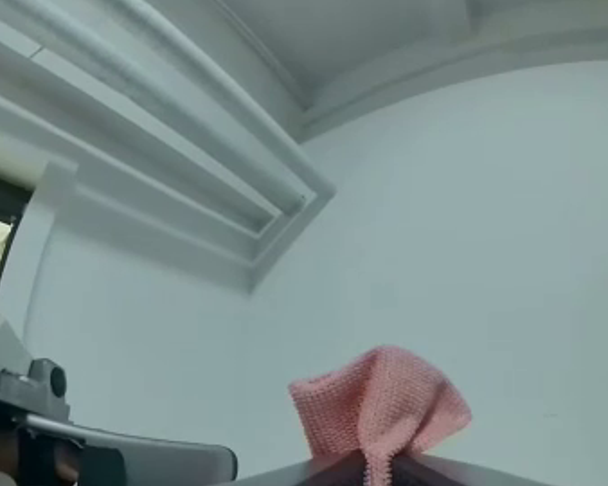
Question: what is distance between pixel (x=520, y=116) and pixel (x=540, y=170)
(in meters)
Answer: 0.341

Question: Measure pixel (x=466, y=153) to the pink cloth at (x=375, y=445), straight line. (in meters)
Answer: 1.274

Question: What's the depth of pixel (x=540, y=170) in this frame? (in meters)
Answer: 0.826

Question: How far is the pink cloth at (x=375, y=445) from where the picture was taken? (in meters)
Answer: 0.083

